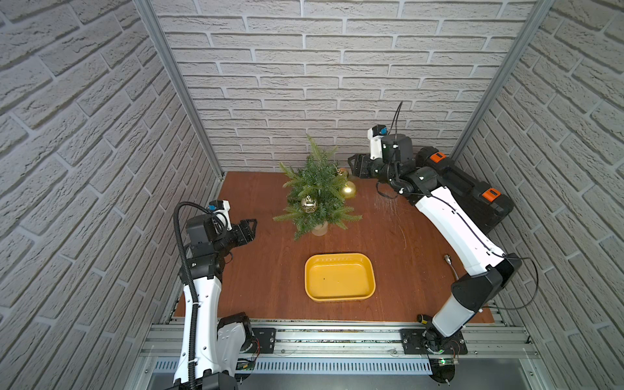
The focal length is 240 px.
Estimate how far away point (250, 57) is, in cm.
83.4
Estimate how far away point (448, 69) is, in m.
0.868
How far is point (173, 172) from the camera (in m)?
0.879
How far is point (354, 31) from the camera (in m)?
0.771
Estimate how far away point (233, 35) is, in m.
0.783
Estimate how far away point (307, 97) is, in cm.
95.5
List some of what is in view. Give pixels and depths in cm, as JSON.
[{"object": "aluminium mounting rail", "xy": [479, 341], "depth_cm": 77.3}, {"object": "wooden tree base", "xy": [320, 229], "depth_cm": 97.8}, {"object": "black plastic tool case", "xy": [494, 206], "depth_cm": 77.0}]
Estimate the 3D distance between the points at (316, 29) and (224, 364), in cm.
95.4
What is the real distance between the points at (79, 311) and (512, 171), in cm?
130.8
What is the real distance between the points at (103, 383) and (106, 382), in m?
0.006
